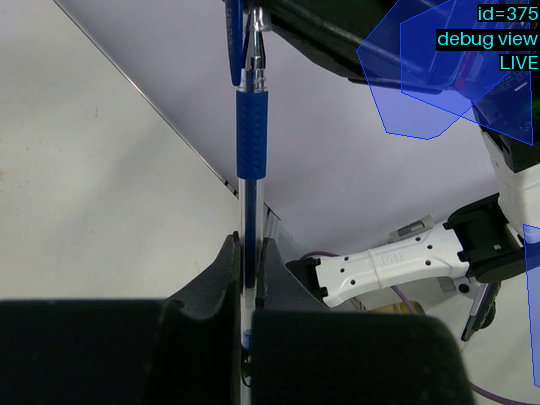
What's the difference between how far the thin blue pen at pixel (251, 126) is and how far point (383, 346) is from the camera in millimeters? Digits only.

75

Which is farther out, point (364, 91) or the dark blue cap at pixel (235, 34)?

point (364, 91)

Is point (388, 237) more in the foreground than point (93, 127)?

no

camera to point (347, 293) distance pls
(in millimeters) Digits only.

456

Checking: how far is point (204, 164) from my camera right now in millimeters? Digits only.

660

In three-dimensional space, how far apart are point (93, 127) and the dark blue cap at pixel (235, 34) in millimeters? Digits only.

441

